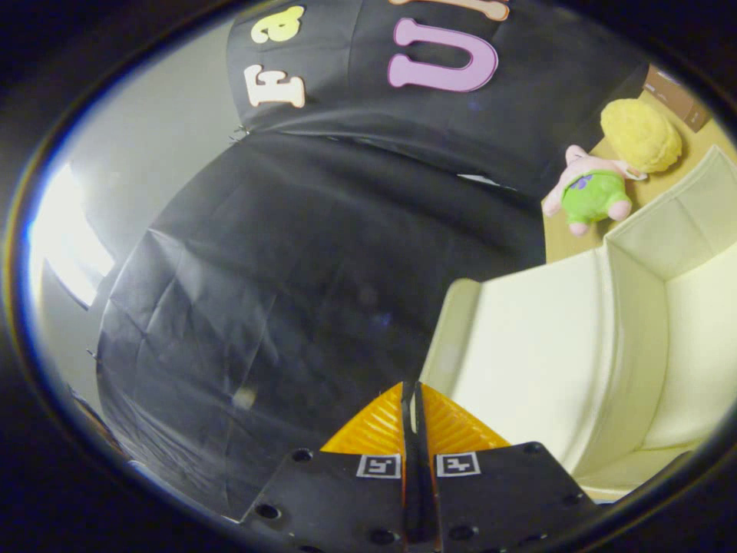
Operator: For my depth test, please say which of the tan desk and the surface at (433,150) is the farther object.
Robot: The surface at (433,150).
Operator: Point to a plush toy.
Robot: (593,192)
